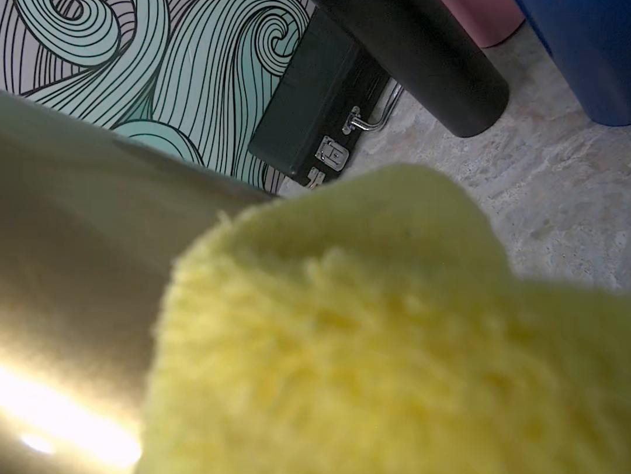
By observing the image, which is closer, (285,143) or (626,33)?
(626,33)

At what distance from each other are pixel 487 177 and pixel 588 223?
0.308 ft

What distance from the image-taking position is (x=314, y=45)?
595 mm

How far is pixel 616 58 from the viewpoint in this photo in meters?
0.23

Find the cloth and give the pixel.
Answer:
(456, 397)

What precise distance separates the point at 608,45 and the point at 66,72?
606 millimetres

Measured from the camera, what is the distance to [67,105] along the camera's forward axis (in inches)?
21.66

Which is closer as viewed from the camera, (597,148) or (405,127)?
(597,148)

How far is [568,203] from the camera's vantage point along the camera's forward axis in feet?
0.93

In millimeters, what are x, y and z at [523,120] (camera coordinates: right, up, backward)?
(183, 95, -337)

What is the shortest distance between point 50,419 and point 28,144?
0.06 m

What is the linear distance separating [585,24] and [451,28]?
0.379ft

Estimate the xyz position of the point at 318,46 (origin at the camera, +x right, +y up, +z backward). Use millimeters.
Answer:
(6, 264, -579)

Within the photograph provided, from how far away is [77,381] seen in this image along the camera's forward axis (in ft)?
0.20

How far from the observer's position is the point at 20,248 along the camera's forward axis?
7.2cm

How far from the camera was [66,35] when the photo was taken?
0.53 metres

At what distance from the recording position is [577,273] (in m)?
0.26

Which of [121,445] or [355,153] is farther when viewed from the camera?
[355,153]
